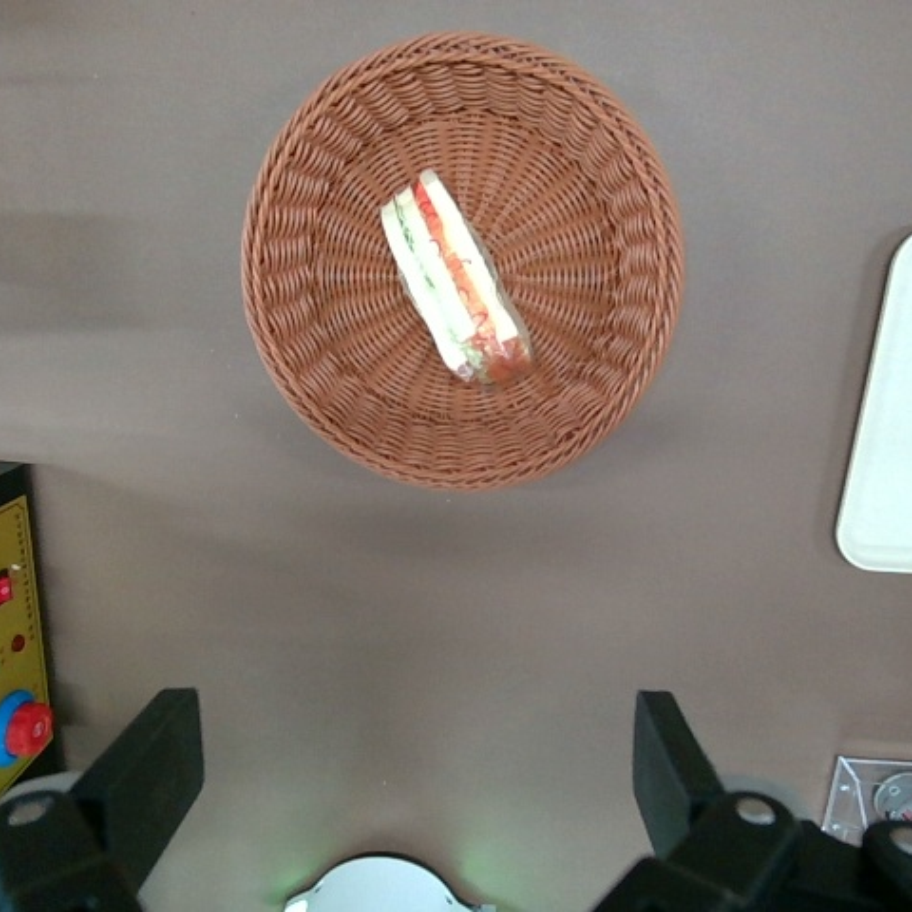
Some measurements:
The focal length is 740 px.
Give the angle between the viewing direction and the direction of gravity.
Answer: 16 degrees
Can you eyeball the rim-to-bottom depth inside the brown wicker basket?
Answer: 5 cm
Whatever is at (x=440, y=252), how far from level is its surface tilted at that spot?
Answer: 37 degrees
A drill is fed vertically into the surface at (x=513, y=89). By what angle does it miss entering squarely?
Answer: 66 degrees
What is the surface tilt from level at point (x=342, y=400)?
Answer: 58 degrees
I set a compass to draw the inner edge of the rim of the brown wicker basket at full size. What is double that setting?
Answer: 27 cm
